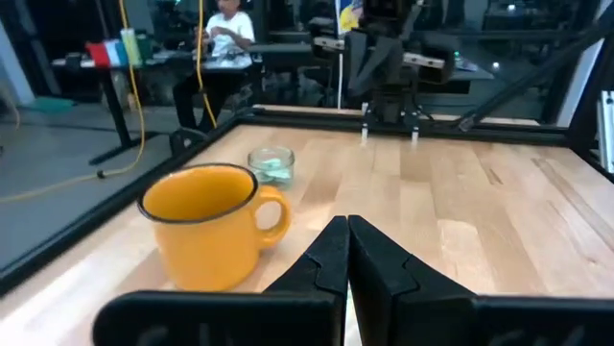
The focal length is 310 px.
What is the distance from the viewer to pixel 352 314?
11.28 inches

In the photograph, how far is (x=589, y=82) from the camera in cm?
58.1

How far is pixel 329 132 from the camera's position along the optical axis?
72.7 centimetres

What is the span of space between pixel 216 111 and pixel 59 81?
10.933 feet

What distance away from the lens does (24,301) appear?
303mm

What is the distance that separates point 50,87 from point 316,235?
537.5 cm

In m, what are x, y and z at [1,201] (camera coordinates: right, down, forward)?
(-2.169, 0.171, 2.165)

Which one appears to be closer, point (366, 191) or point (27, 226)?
point (366, 191)

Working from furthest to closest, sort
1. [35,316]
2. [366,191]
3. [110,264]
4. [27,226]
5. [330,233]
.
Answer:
[27,226] > [366,191] > [110,264] > [35,316] > [330,233]

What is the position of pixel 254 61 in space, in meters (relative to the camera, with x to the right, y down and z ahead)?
(-0.204, -0.425, 1.147)

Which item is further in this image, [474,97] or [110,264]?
[474,97]

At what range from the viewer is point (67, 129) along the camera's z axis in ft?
11.492

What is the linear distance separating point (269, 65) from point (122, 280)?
0.964 meters

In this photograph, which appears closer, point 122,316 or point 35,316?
point 122,316

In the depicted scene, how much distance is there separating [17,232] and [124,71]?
4.041ft

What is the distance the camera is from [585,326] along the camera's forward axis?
0.113 feet

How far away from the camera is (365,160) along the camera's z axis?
58.4cm

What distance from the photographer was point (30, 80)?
4048 mm

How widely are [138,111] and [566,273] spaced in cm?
405.5

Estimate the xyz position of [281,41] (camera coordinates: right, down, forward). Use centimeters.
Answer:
(-10.3, -49.1, 112.7)

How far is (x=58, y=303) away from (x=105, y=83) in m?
3.113

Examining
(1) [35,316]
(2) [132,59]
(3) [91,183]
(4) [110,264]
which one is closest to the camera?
(1) [35,316]

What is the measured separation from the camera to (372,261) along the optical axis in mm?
73
